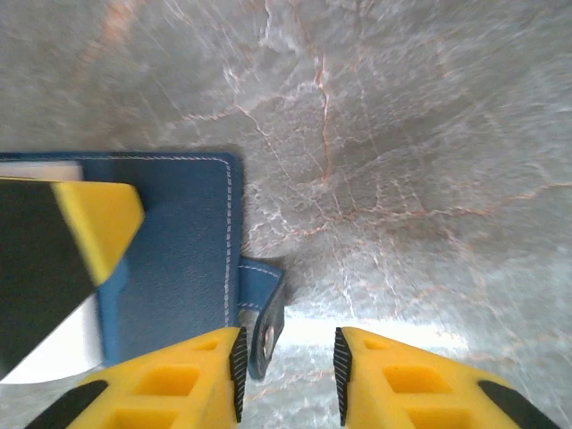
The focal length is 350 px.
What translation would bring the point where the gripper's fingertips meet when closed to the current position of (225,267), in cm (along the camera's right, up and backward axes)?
(-2.6, 1.3, -4.5)

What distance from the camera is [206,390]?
0.197 ft

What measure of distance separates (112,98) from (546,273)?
173 mm

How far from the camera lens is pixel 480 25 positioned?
10.4 centimetres

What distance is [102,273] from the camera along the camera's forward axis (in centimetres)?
11.3

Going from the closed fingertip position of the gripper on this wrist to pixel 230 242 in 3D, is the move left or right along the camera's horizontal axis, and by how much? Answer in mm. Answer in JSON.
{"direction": "left", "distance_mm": 24}

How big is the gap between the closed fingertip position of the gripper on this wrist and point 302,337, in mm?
51

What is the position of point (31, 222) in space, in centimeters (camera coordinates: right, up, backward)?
(-7.2, -0.3, -9.7)

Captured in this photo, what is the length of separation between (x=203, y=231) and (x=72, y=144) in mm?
73

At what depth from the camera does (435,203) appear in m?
0.118

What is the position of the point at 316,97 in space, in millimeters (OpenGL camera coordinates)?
(9, 39, -121)

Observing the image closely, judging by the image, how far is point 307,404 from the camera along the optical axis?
14.8 centimetres

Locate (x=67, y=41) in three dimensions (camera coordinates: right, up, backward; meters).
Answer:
(-0.092, 0.070, -0.143)

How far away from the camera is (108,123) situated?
14.5 centimetres

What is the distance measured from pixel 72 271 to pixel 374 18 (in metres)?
0.123

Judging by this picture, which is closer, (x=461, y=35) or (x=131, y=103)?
(x=461, y=35)

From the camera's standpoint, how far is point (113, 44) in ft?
0.450

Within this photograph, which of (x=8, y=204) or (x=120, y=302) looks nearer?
(x=8, y=204)

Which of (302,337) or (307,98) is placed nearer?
(307,98)

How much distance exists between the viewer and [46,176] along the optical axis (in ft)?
0.460

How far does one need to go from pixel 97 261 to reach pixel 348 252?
8.5 centimetres

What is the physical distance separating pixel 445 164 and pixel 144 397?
105mm

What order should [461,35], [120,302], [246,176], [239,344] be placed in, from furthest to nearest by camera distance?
[120,302], [246,176], [461,35], [239,344]

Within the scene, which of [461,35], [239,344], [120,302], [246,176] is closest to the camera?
[239,344]

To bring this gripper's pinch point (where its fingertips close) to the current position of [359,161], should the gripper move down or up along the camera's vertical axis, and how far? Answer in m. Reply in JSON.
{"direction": "up", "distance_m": 0.053}

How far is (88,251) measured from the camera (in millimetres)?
109
